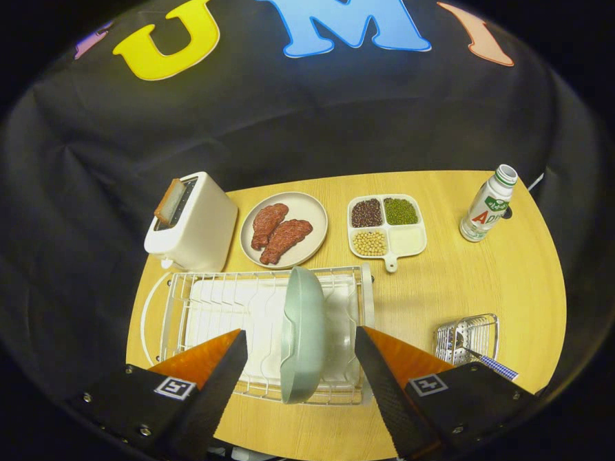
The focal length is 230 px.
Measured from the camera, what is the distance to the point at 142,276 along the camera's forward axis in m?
0.56

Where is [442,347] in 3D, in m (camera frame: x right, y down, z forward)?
(0.218, 0.210, 0.264)

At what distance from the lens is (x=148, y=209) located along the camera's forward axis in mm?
741

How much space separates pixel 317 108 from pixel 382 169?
11.35 inches

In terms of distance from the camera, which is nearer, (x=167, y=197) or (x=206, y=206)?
(x=167, y=197)

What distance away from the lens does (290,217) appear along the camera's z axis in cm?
51.9

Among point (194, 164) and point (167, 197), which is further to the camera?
point (194, 164)

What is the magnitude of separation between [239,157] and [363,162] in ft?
1.16

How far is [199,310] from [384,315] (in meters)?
0.38

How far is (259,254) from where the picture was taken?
18.77 inches

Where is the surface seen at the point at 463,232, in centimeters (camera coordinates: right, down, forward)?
(32.5, -0.1, 39.1)

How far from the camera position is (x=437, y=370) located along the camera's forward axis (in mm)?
74

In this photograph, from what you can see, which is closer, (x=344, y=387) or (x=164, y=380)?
(x=164, y=380)

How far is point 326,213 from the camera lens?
1.561ft

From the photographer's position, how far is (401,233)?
1.394 feet

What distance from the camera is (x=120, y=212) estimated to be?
65.0 cm

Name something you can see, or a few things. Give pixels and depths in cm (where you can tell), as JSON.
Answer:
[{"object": "pale green plate", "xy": [303, 334]}, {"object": "white toaster", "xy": [194, 224], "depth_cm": 40.2}, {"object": "bottle", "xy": [487, 206], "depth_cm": 29.1}, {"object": "small wire basket", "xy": [466, 336]}, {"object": "white wire dish rack", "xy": [215, 310]}, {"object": "blue checked handle", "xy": [497, 366]}]

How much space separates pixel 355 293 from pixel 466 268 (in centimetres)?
23.6
